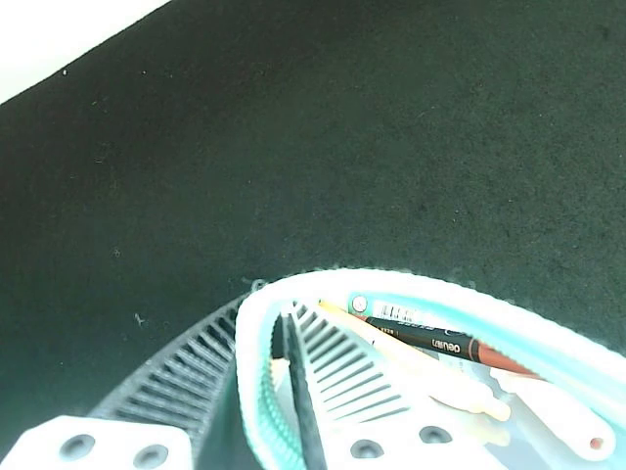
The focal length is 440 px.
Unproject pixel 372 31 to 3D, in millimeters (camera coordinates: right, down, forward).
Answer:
(40, -134, 298)

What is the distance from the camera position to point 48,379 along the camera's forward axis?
29.7 centimetres

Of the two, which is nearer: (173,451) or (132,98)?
(173,451)

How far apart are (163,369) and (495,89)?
0.262 meters

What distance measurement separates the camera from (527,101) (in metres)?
0.275

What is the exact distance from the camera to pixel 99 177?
0.314m

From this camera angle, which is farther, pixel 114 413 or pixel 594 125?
pixel 594 125

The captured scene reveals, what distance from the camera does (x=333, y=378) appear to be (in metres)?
0.096

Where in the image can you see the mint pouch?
[256,392]

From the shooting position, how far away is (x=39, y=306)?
306 mm

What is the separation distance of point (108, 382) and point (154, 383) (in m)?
0.227

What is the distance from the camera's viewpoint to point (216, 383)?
99 millimetres

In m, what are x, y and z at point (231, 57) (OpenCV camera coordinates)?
(-0.057, -0.122, 0.312)

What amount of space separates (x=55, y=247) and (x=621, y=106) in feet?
1.245

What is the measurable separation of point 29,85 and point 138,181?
0.398 feet

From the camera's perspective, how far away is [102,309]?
29.8cm

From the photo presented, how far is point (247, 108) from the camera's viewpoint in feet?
0.997
